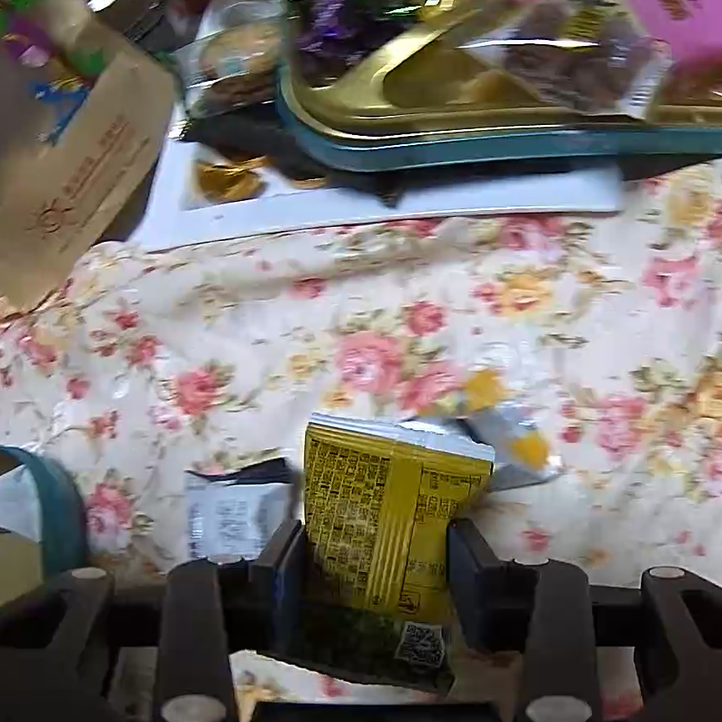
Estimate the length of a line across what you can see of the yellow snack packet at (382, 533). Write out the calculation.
True size ≈ 4.4 cm
Edge pixels: (368, 610), (403, 427)
Size in the image = √((403 - 368)² + (610 - 427)²) = 186 px
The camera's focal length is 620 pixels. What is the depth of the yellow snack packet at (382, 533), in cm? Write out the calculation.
Depth = focal length × true size / size in the image = 620 × 4.4 / 186 = 14.7 cm
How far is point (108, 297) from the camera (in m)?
0.261
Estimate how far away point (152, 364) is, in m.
0.275
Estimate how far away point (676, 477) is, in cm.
21.2
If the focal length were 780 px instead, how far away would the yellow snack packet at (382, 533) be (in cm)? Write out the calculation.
Depth = focal length × true size / size in the image = 780 × 4.4 / 186 = 18.5 cm
